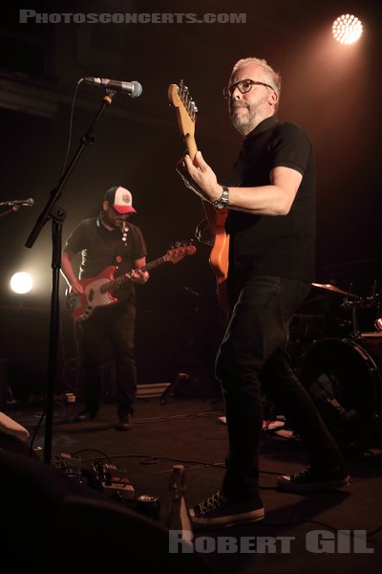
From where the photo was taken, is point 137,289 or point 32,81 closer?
point 32,81

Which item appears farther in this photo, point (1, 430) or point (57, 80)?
point (57, 80)

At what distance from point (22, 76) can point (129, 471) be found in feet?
17.2

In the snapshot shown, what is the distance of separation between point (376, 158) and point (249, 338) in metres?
5.73

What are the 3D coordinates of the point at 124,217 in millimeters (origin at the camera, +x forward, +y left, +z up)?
(4988, 670, 699)

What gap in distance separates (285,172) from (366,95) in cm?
524

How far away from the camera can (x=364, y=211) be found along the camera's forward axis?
24.2 feet

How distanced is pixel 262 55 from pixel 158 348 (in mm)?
4583

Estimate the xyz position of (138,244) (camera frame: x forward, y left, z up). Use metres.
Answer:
(5.11, 0.54, 0.44)

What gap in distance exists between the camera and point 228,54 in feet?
25.3

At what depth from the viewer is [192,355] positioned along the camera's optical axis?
712cm

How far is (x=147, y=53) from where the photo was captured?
7.29 meters

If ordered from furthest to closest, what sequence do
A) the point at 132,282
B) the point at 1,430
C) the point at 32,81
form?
the point at 32,81, the point at 132,282, the point at 1,430

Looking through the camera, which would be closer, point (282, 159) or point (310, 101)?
point (282, 159)

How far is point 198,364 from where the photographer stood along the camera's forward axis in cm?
711

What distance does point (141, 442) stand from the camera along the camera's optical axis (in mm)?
3922

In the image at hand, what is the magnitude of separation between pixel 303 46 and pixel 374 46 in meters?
1.17

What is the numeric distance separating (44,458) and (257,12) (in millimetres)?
6118

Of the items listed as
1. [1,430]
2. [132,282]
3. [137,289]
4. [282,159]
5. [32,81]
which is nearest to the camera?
[1,430]

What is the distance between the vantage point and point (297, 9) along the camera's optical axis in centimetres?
616

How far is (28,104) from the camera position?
6520 mm

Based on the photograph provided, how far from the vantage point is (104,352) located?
683 cm

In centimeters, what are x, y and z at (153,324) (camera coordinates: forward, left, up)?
(721, 55, -55)
